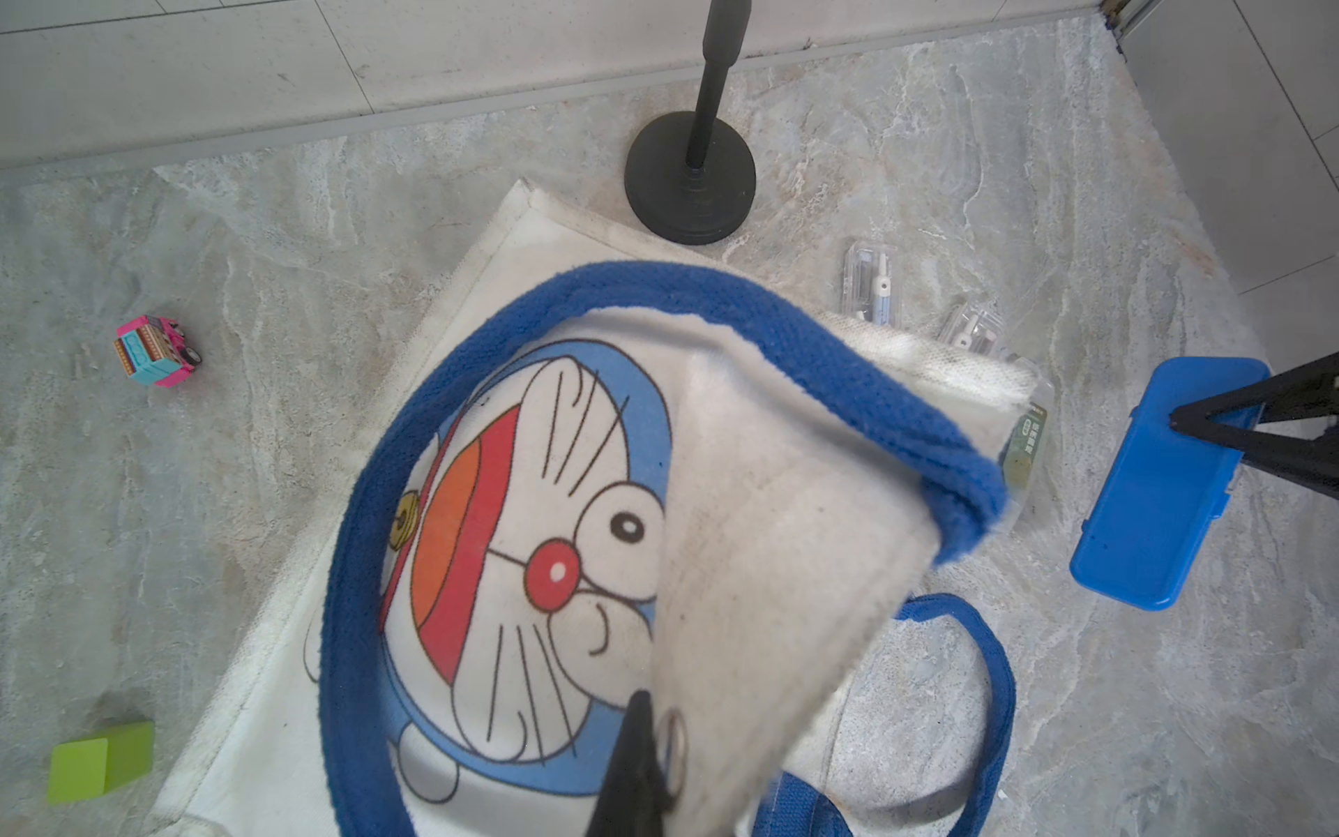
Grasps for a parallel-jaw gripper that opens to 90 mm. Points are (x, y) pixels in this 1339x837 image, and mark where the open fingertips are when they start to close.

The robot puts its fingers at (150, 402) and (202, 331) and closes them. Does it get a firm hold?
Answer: Yes

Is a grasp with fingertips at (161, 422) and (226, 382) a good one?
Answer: No

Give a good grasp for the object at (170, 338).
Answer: [[160, 315], [189, 393]]

